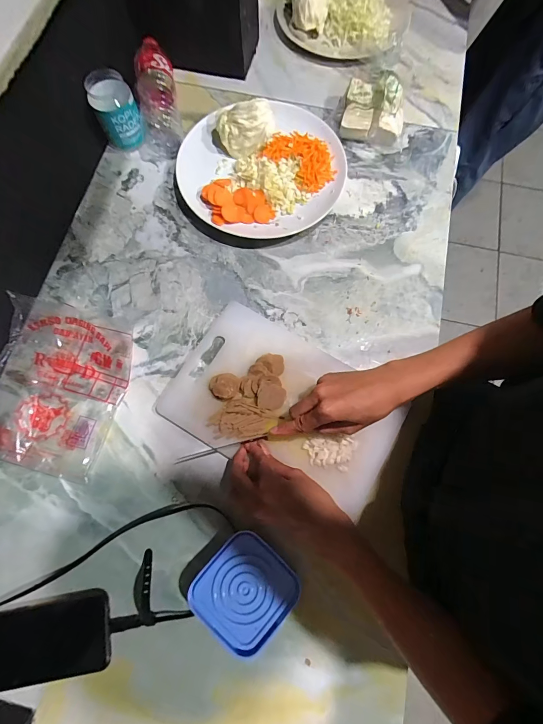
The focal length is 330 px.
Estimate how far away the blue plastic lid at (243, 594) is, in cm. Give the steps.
Opposite edges: (279, 555), (210, 629)
True span ≈ 12.0 cm
Span in pixels = √((279 − 210)² + (629 − 555)²) = 101 px
Depth = focal length × true span ÷ span in pixels = 330 × 12.0 ÷ 101 = 39.2 cm
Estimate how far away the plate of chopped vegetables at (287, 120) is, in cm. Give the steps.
Opposite edges: (175, 169), (347, 169)
True span ≈ 27.2 cm
Span in pixels = 347 − 175 = 172 px
Depth = focal length × true span ÷ span in pixels = 330 × 27.2 ÷ 172 = 52.2 cm
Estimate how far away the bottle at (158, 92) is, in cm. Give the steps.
Opposite edges: (152, 37), (164, 160)
True span ≈ 20.5 cm
Span in pixels = √((164 − 152)² + (160 − 37)²) = 124 px
Depth = focal length × true span ÷ span in pixels = 330 × 20.5 ÷ 124 = 54.6 cm
